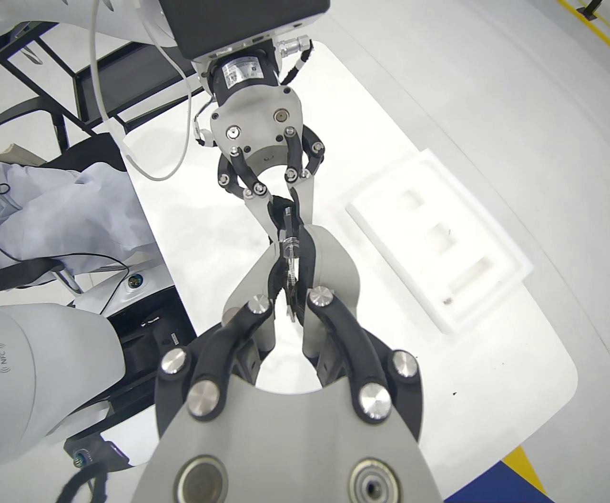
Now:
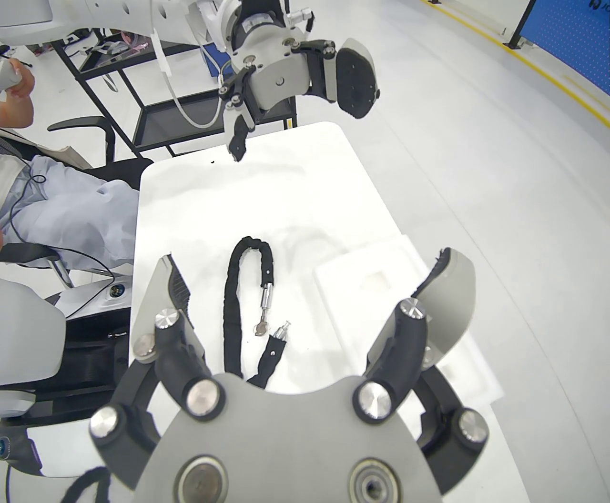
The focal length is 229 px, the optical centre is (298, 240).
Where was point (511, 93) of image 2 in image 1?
out of view
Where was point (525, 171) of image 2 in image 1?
[495, 66]
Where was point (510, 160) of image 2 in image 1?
[479, 57]
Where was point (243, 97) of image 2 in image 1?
moved
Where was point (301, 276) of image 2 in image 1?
[334, 213]
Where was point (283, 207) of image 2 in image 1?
hidden
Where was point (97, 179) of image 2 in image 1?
[64, 171]
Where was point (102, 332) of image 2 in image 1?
[135, 324]
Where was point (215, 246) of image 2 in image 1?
[237, 206]
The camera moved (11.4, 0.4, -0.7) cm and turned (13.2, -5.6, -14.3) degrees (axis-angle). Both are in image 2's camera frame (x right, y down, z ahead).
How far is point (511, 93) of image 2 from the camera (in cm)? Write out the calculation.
Same point in image 1: out of view, so can't triangulate
Depth by eye ≈ 165.9 cm
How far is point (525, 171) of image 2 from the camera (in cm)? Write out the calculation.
Same point in image 1: (495, 66)
Lens distortion: too large to triangulate
Depth by eye ≈ 128.4 cm
